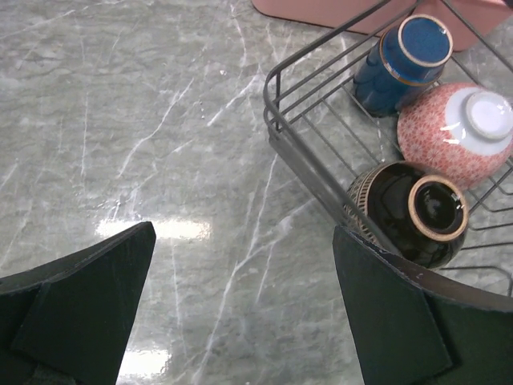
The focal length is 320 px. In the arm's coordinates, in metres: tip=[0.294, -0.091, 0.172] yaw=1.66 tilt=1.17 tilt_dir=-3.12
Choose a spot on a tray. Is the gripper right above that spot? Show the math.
Tray: pixel (325, 135)
Going straight down, the gripper lands at: (222, 258)
Gap right in the image: about 0.107 m
Gap up in the image: about 0.136 m
Image right, in the arm's axes = (cos(yaw), sin(yaw)) = (cos(1.66), sin(1.66)) = (-0.089, 0.996)
Image up, in the arm's axes = (-sin(yaw), cos(yaw)) = (-0.996, -0.089)
Move = gap right * image right + gap up * image up = 0.107 * (-0.089, 0.996) + 0.136 * (-0.996, -0.089) = (-0.145, 0.094) m
New position = tip + move = (0.294, -0.091) + (-0.145, 0.094) = (0.149, 0.003) m
Length of the move = sqrt((-0.145)^2 + 0.094^2) = 0.173 m
Lined up (within 0.02 m)? 0.173 >= 0.02, so no
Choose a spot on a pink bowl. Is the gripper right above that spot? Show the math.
Pink bowl: pixel (454, 130)
Going straight down, the gripper lands at: (222, 258)
Gap right in the image: about 0.205 m
Gap up in the image: about 0.115 m
Image right, in the arm's axes = (cos(yaw), sin(yaw)) = (cos(1.66), sin(1.66)) = (-0.089, 0.996)
Image up, in the arm's axes = (-sin(yaw), cos(yaw)) = (-0.996, -0.089)
Move = gap right * image right + gap up * image up = 0.205 * (-0.089, 0.996) + 0.115 * (-0.996, -0.089) = (-0.133, 0.194) m
New position = tip + move = (0.294, -0.091) + (-0.133, 0.194) = (0.161, 0.103) m
Length of the move = sqrt((-0.133)^2 + 0.194^2) = 0.235 m
Lined up (within 0.02 m)? 0.235 >= 0.02, so no
